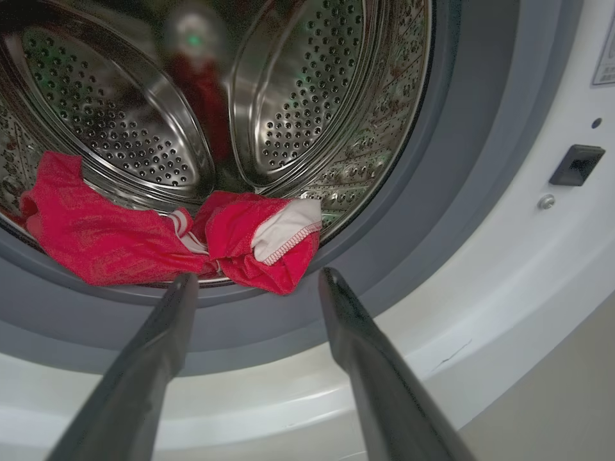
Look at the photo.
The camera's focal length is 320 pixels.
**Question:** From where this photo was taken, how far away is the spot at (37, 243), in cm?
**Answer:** 18.6

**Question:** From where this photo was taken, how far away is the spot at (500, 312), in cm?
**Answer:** 22.3

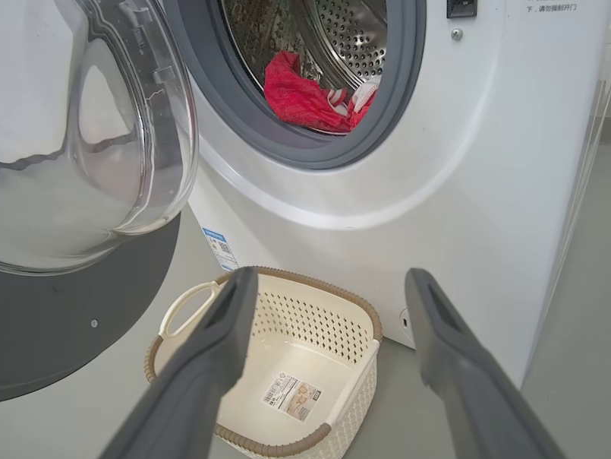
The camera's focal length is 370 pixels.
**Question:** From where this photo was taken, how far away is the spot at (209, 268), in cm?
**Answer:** 83.4

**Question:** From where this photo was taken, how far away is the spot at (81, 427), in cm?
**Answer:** 58.4

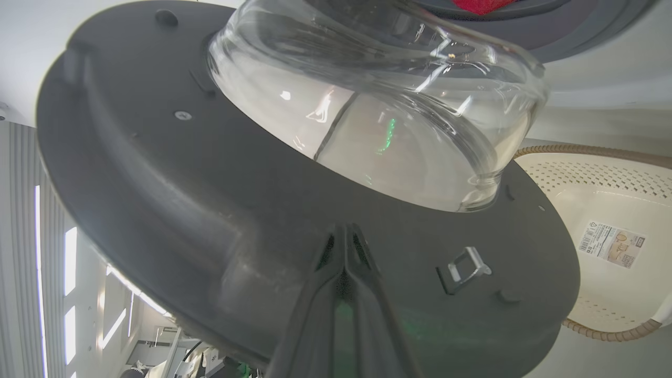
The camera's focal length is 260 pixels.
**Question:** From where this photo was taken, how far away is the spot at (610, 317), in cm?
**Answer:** 27.5

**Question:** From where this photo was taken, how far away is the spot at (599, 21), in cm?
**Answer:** 20.0

